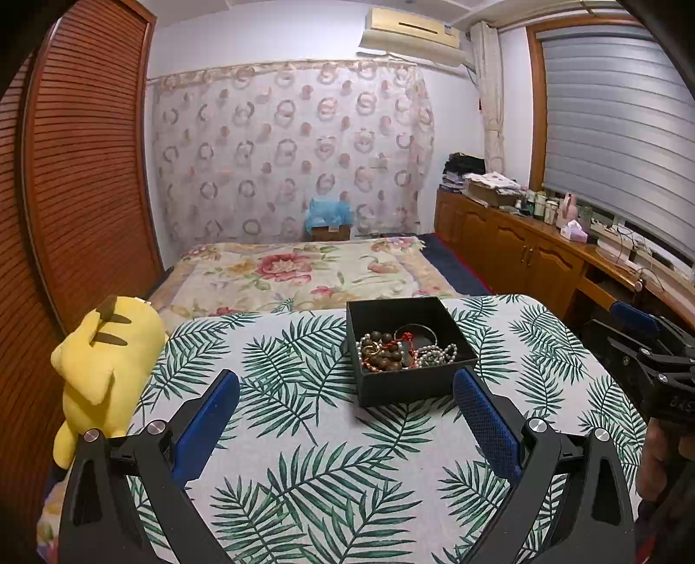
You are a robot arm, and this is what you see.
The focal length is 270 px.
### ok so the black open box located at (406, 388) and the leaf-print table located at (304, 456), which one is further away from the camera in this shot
black open box

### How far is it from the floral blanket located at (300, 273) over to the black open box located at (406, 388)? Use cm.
96.7

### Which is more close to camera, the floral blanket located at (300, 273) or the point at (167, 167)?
floral blanket located at (300, 273)

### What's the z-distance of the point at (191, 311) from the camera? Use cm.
83.7

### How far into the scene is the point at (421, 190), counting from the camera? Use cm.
213.8

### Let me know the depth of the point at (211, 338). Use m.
0.359

